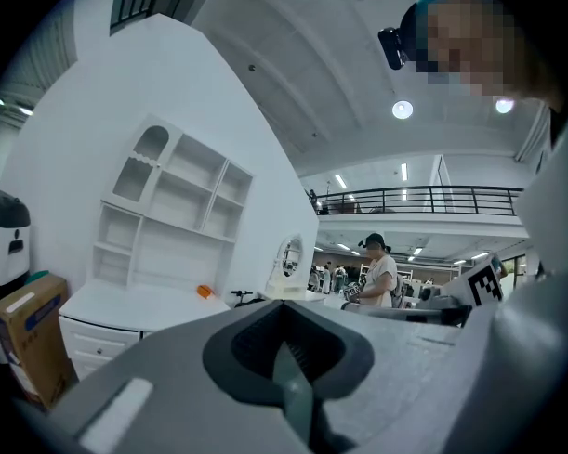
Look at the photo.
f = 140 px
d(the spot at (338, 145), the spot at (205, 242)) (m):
5.40
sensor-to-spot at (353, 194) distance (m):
4.19
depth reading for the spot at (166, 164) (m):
0.86
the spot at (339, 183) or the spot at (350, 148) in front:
spot at (350, 148)
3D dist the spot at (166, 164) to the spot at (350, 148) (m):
5.26
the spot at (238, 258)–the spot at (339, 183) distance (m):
5.72
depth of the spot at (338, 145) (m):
4.60
